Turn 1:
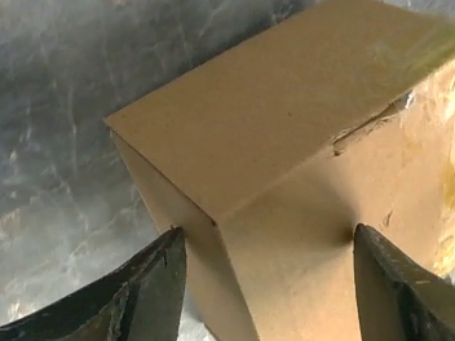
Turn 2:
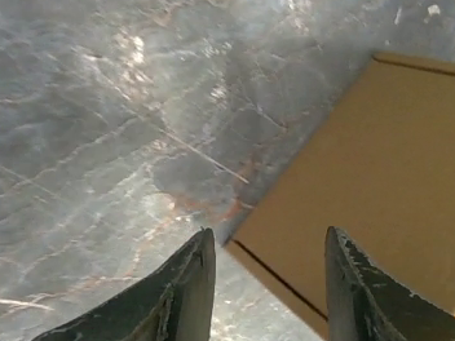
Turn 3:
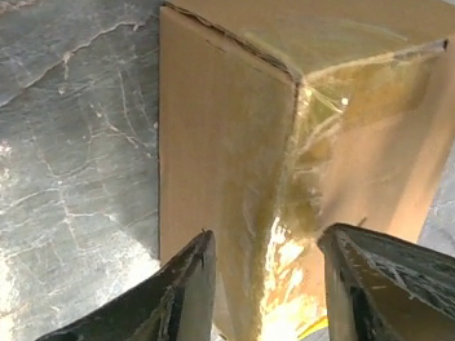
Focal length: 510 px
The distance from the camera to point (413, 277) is 133 millimeters.
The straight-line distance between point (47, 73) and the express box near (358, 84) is 85 millimeters.
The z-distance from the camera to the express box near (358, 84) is 131 millimeters.
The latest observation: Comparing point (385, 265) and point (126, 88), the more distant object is point (126, 88).
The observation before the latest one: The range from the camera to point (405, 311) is 83 millimeters.
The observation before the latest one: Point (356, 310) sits 88 millimeters from the camera.
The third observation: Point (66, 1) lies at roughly 137 millimeters from the camera.
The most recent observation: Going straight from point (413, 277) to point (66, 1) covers 118 millimeters.
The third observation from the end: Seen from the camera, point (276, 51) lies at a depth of 161 millimeters.
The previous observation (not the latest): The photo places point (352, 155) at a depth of 200 millimeters.
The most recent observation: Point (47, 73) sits 144 millimeters from the camera.
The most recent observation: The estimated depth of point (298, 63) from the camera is 119 millimeters.
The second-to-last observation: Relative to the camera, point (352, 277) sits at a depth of 102 millimeters.
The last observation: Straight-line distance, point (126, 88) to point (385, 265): 95 millimeters.
